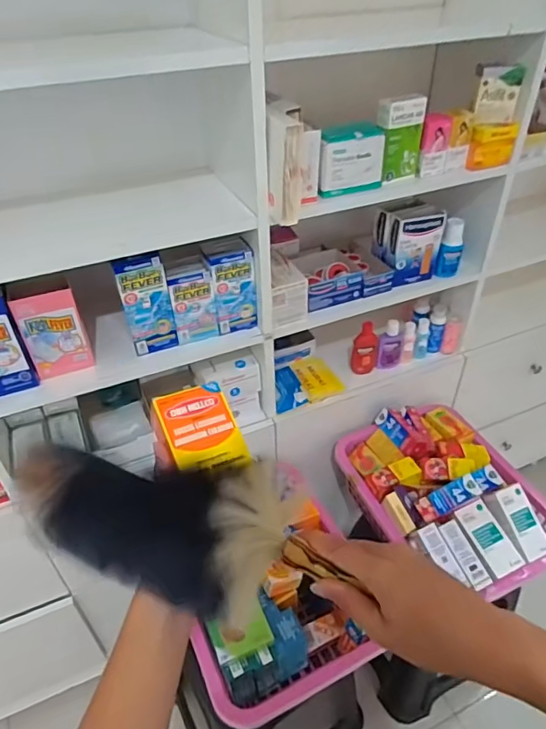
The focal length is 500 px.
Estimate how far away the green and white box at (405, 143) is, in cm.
80.3
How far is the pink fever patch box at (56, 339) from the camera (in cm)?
77.5
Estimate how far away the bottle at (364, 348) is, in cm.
107.7
